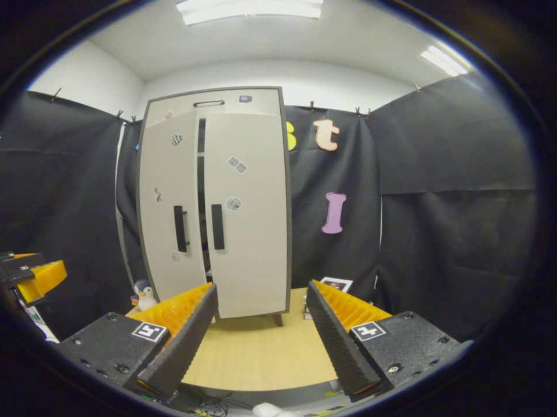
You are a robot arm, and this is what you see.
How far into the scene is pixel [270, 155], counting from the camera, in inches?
Approximately 21.7 inches.
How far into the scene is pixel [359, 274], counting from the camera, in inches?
Approximately 47.0 inches.
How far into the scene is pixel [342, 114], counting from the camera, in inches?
Approximately 48.0 inches.
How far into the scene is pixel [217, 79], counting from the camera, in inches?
Approximately 49.4 inches.
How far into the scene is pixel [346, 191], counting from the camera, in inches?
Approximately 46.8 inches.
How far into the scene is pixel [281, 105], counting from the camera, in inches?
Approximately 23.0 inches.
